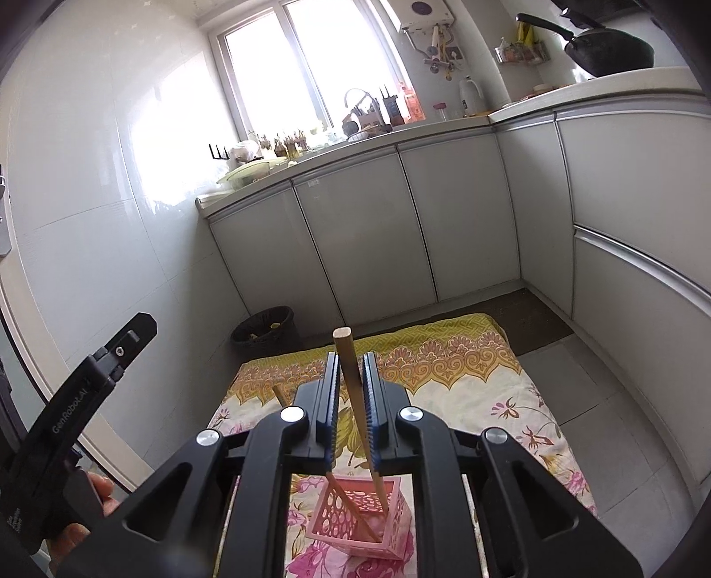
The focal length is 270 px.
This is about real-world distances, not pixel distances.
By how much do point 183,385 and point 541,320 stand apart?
127.9 centimetres

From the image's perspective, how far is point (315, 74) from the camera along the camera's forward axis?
129.5cm

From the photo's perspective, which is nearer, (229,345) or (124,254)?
(124,254)

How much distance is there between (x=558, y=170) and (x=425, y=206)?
51.7cm

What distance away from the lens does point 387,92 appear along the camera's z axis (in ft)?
4.121

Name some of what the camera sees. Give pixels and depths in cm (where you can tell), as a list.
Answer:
- pink openwork basket (391, 530)
- wooden chopstick (351, 374): 12.3 cm
- floral cloth (467, 378): 41.7 cm
- dark waste bin (266, 329)

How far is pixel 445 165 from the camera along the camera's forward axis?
89.2cm

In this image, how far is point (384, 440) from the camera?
71 mm

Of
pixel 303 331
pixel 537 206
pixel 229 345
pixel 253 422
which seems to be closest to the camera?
pixel 253 422

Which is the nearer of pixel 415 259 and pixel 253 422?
pixel 253 422

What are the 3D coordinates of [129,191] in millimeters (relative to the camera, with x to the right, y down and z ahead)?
(-691, -320, 602)

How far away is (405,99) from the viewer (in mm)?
1257

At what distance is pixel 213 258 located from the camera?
40.16 inches

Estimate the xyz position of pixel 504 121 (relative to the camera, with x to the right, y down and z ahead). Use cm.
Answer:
(54.5, -61.0, 71.3)

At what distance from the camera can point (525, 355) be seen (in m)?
0.782

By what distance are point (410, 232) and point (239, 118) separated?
1380 millimetres

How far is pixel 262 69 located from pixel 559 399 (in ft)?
7.384

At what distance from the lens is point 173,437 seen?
1.829 feet
